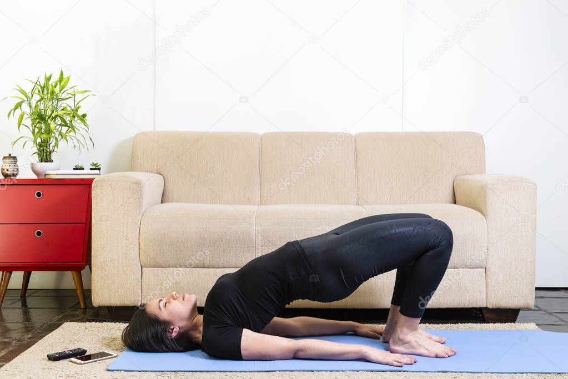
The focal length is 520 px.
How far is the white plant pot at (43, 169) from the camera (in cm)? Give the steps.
Opposite edges: (30, 167), (60, 167)
Real size across the view ≈ 17.2 cm
Size in pixels = 60 - 30 = 30 px
Distance from the camera = focal length * real size / size in pixels = 520 * 17.2 / 30 = 298.1 cm
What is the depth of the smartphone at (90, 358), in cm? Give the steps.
Opposite edges: (70, 362), (115, 353)
Real size across the view ≈ 17.0 cm
Size in pixels = sqrt((115 - 70)^2 + (362 - 353)^2) = 46 px
Distance from the camera = focal length * real size / size in pixels = 520 * 17.0 / 46 = 192.2 cm
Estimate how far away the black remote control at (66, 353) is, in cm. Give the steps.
Opposite edges: (47, 358), (86, 350)
Real size across the view ≈ 14.9 cm
Size in pixels = sqrt((86 - 47)^2 + (358 - 350)^2) = 40 px
Distance from the camera = focal length * real size / size in pixels = 520 * 14.9 / 40 = 193.7 cm
